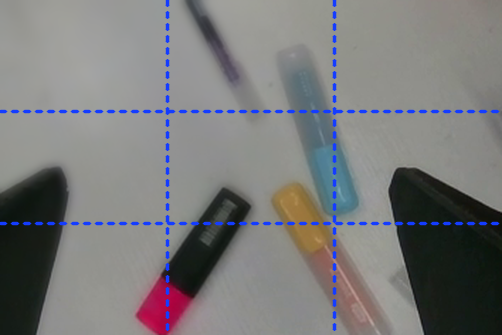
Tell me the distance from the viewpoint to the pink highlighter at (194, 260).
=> Around 368 mm.
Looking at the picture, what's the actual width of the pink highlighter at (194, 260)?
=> Around 26 mm.
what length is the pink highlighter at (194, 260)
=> Around 105 mm.
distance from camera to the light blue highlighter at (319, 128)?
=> Around 378 mm.
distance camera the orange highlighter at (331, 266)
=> Around 359 mm.
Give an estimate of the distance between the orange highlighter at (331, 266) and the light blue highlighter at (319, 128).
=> Around 90 mm.
